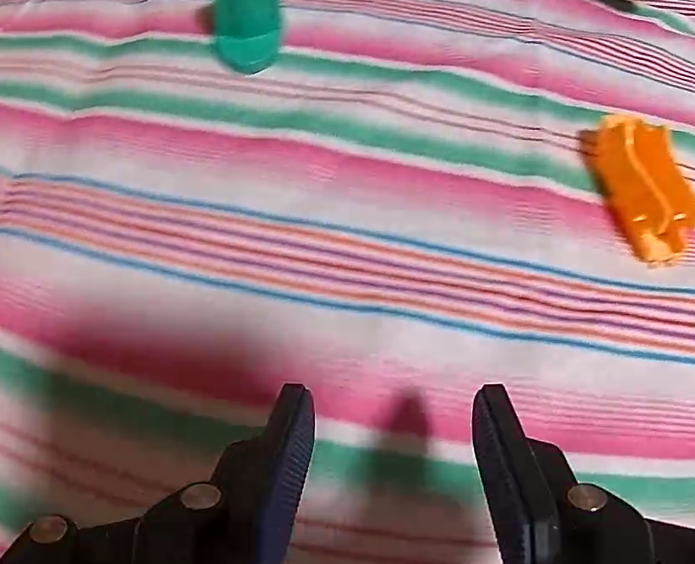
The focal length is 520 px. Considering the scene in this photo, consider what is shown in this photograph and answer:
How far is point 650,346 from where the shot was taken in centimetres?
17.1

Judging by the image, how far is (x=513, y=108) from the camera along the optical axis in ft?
0.763

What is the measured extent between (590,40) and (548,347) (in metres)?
0.203

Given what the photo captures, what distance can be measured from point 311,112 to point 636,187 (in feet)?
0.477

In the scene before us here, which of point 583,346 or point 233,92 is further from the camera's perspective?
point 233,92

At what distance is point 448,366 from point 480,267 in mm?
43

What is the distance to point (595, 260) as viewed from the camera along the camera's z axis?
191 mm

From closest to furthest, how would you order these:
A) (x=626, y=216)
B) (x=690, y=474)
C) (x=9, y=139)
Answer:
(x=690, y=474), (x=626, y=216), (x=9, y=139)

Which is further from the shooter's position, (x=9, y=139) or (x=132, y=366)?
(x=9, y=139)

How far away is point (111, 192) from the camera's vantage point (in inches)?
7.84

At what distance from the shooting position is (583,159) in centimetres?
21.9

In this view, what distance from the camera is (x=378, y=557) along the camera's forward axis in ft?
0.440

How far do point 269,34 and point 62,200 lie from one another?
133 mm

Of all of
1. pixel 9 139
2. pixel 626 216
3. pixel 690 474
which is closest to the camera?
pixel 690 474

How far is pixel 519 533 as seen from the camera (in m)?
0.076

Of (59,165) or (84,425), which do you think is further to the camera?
(59,165)

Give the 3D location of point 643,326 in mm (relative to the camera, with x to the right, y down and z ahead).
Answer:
(112, 18, 175)

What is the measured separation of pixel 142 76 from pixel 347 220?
142 mm

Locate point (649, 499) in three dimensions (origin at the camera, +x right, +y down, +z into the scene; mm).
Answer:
(99, 75, 141)

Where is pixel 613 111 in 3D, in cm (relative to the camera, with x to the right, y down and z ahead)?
(13.8, -8.9, 23.5)

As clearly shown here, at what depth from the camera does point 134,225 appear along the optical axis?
19.1 centimetres

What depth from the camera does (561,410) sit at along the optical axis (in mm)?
159

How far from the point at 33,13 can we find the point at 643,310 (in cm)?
41.2
